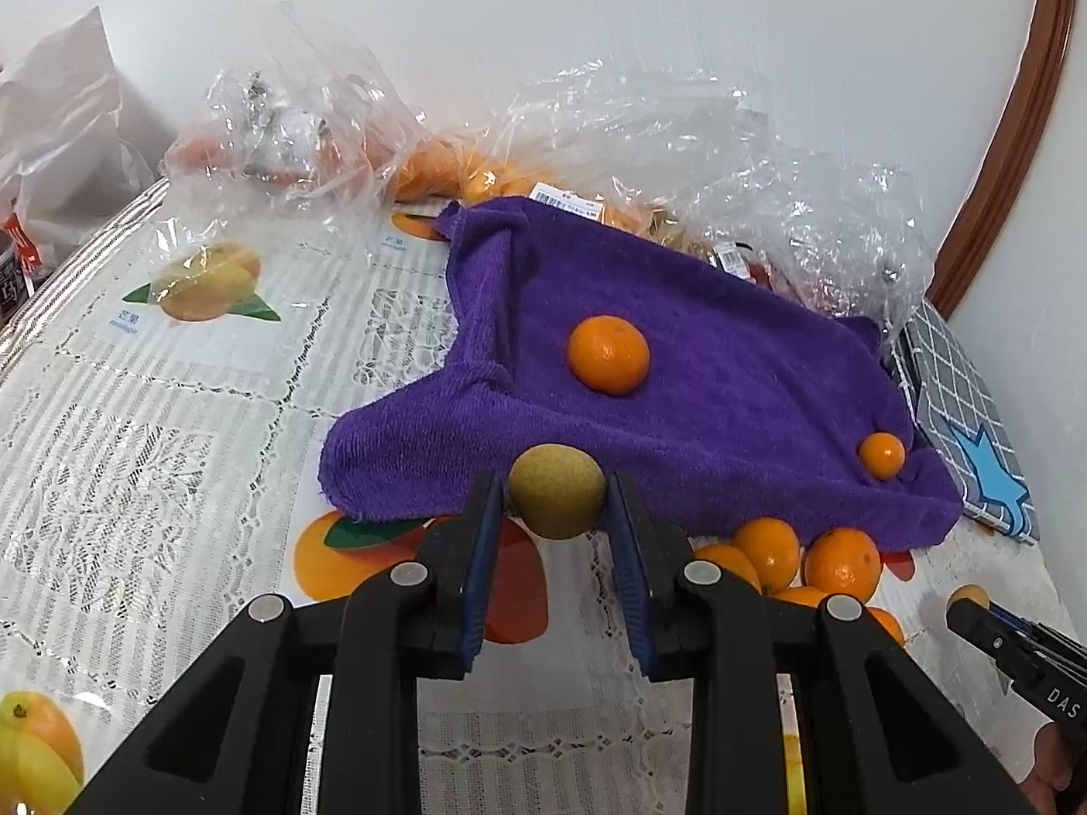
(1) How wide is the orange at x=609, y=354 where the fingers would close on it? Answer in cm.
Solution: 4.1 centimeters
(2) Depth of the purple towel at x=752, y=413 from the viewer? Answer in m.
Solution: 0.270 meters
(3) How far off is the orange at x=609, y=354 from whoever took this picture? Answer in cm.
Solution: 22.3 centimeters
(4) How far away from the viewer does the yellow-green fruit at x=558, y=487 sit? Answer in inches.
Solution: 4.5 inches
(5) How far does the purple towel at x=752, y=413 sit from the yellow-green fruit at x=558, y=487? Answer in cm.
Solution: 19.5 centimeters
